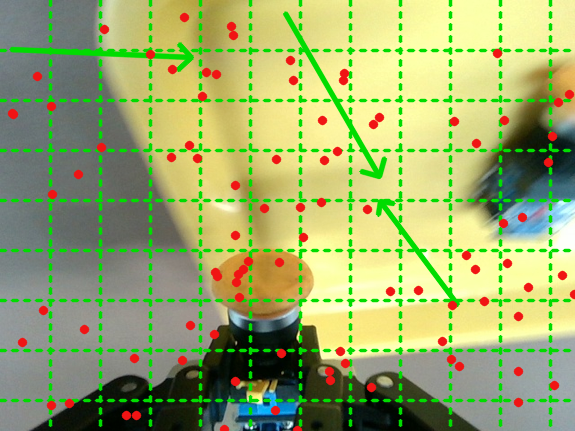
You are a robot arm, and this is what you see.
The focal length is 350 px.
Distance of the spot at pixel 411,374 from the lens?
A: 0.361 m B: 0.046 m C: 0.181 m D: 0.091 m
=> A: 0.361 m
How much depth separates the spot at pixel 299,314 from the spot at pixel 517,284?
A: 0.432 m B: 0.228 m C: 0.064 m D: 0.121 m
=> D: 0.121 m
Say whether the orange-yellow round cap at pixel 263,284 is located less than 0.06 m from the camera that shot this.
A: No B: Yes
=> A: No
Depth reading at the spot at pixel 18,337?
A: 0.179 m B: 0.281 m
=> B: 0.281 m
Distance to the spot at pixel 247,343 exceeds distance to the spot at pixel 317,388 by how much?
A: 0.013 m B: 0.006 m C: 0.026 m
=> C: 0.026 m
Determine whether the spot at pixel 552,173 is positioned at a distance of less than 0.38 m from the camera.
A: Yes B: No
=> A: Yes
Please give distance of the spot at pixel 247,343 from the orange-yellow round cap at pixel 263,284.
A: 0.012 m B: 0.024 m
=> B: 0.024 m
